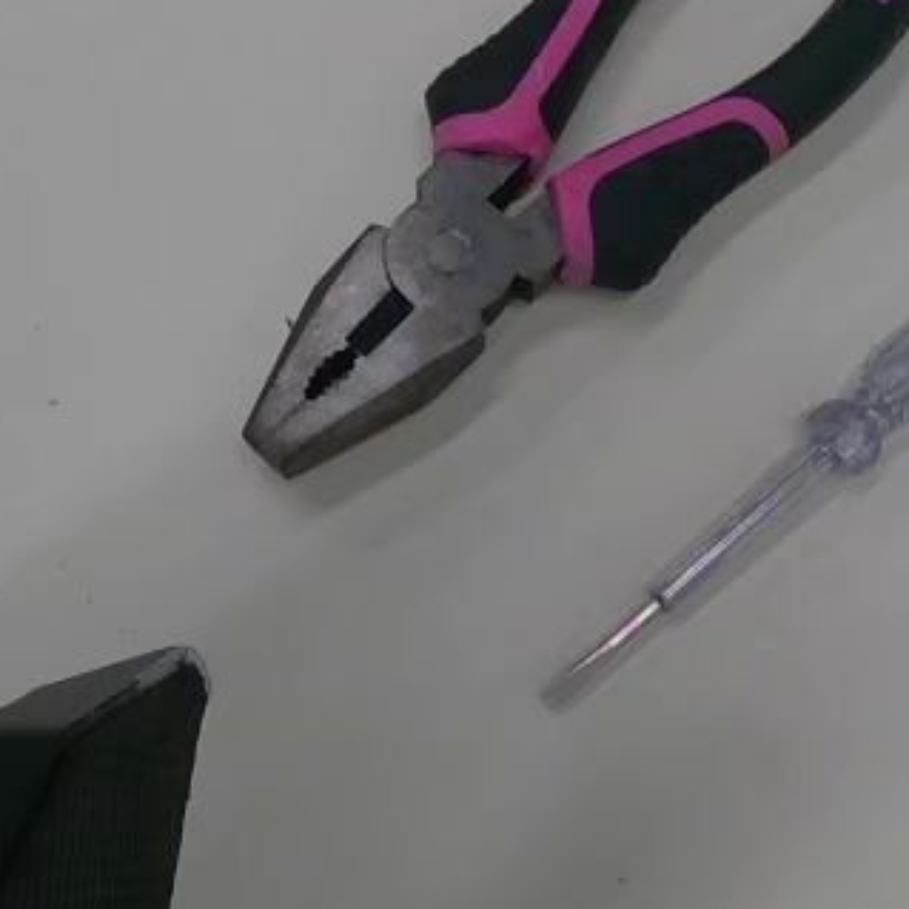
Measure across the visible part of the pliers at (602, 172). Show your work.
True span: about 4.6 cm
Endpoints: (485, 46), (673, 249)
Span in pixels = sqrt((673 - 485)^2 + (249 - 46)^2) = 277 px
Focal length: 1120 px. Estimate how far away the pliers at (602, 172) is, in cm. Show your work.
Distance = focal length * true span / span in pixels = 1120 * 4.6 / 277 = 18.6 cm
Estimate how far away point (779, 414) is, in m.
0.19
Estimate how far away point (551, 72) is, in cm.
18.3
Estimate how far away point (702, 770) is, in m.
0.18
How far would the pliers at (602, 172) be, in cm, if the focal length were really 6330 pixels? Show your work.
Distance = focal length * true span / span in pixels = 6330 * 4.6 / 277 = 105.1 cm
